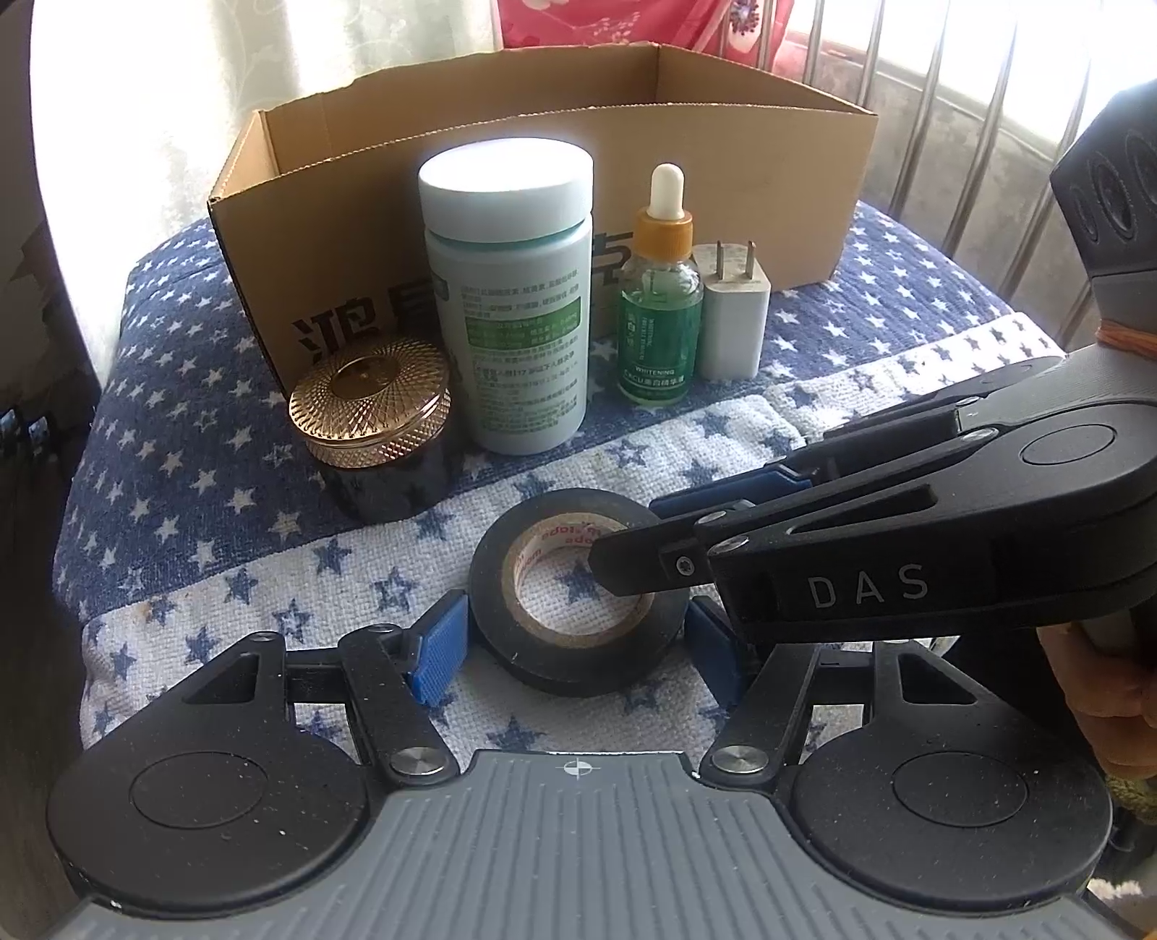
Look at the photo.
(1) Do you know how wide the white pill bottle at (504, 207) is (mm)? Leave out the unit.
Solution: 48
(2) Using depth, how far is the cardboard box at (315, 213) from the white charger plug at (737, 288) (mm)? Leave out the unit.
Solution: 158
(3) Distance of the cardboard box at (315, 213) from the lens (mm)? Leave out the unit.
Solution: 145
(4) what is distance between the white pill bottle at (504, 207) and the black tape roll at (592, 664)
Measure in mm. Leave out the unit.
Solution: 124
